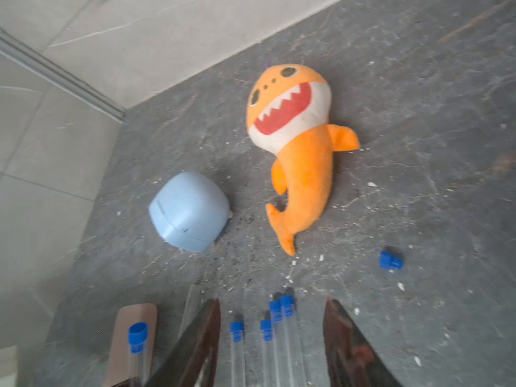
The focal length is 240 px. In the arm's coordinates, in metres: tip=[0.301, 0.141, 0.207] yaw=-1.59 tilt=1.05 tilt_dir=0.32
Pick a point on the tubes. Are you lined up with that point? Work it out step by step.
Tubes: at (278, 348)
Where the gripper would land if lowered vertically: (371, 312)
Gap right in the picture: about -0.109 m
Gap up in the picture: about -0.035 m
Picture right, in the arm's axes = (cos(yaw), sin(yaw)) = (cos(-1.59), sin(-1.59)) = (-0.019, -1.000)
Picture up, in the arm's axes = (-sin(yaw), cos(yaw)) = (1.000, -0.019)
Move = gap right * picture right + gap up * picture up = -0.109 * (-0.019, -1.000) + (-0.035) * (1.000, -0.019) = (-0.033, 0.110) m
Goal = tip + move = (0.301, 0.141) + (-0.033, 0.110) = (0.268, 0.251) m
Distance to move = sqrt((-0.033)^2 + 0.110^2) = 0.115 m
Lined up (within 0.02 m)? 0.115 >= 0.02, so no
